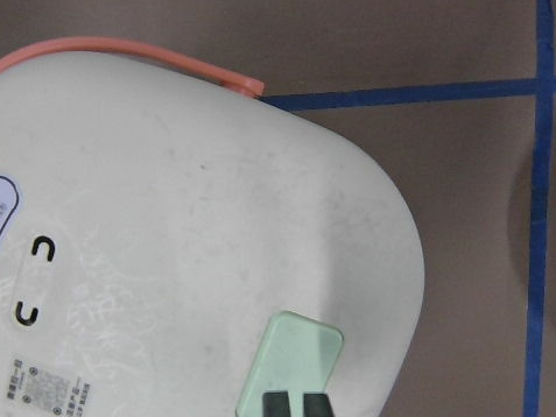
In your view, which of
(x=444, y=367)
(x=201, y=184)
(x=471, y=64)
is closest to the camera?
(x=201, y=184)

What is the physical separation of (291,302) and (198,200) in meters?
0.046

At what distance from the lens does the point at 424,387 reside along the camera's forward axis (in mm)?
371

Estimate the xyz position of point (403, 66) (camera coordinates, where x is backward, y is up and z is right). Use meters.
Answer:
(-0.339, 0.088, 0.078)

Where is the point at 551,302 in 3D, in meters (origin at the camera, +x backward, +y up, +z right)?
(-0.354, -0.061, 0.178)

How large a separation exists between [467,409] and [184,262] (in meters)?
0.279

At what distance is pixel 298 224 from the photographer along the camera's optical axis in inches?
6.91

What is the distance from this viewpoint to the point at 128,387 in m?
0.186

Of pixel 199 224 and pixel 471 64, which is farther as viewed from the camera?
pixel 471 64

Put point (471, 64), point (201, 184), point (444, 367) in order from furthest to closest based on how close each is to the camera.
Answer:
point (444, 367), point (471, 64), point (201, 184)

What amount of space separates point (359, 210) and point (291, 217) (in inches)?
0.87

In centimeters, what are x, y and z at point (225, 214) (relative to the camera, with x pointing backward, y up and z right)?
(-17.6, -0.2, -1.7)

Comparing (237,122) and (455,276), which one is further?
(455,276)

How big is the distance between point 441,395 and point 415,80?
21.2 cm

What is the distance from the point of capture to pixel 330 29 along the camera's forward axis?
0.340m

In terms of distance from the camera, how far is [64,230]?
7.08 inches

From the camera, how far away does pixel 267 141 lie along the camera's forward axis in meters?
0.176

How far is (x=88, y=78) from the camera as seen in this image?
0.180 m

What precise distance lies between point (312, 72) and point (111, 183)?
7.88 inches

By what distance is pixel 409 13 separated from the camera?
1.097 feet

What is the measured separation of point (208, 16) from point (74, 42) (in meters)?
0.149

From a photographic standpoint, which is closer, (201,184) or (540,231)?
(201,184)

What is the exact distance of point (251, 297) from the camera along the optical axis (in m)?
0.179
